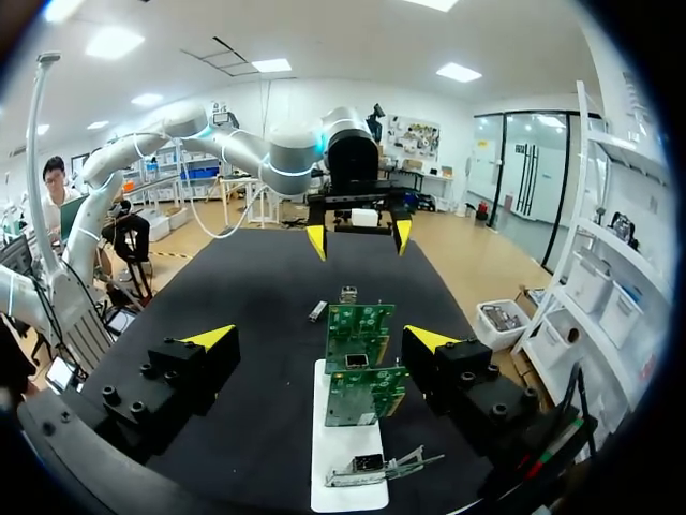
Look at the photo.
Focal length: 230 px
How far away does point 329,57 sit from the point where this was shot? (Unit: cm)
Roughly 244.1 cm.
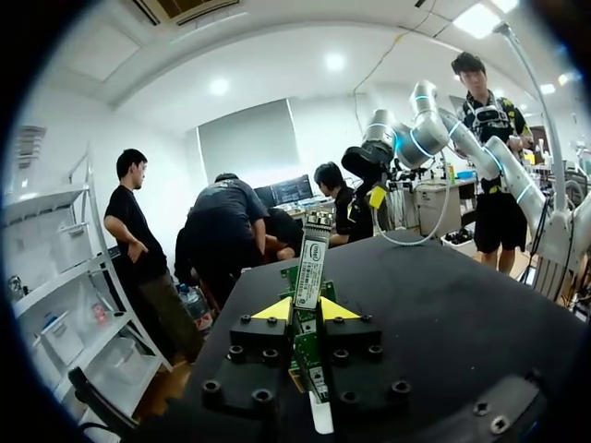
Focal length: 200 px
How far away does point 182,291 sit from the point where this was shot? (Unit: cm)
Roughly 145.3 cm.
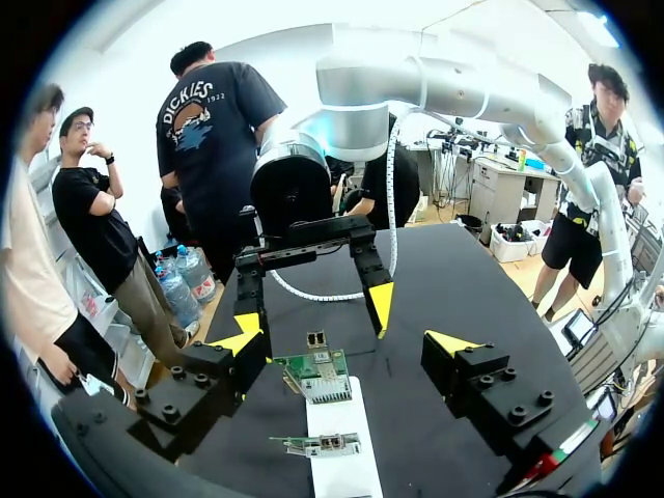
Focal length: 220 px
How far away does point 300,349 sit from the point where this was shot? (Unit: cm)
Roughly 34.0 cm.
